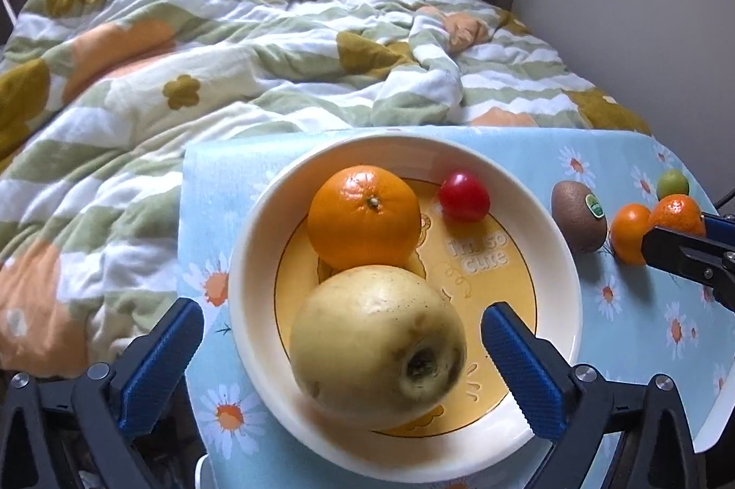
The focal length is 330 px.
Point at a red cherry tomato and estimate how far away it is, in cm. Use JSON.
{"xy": [463, 200], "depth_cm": 19.6}
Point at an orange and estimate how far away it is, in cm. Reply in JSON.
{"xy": [365, 214], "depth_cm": 15.0}
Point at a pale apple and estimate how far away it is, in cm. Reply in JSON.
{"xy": [377, 344], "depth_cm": 10.3}
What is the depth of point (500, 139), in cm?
27.9
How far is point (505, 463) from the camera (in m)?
0.132
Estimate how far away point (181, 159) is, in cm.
46.0
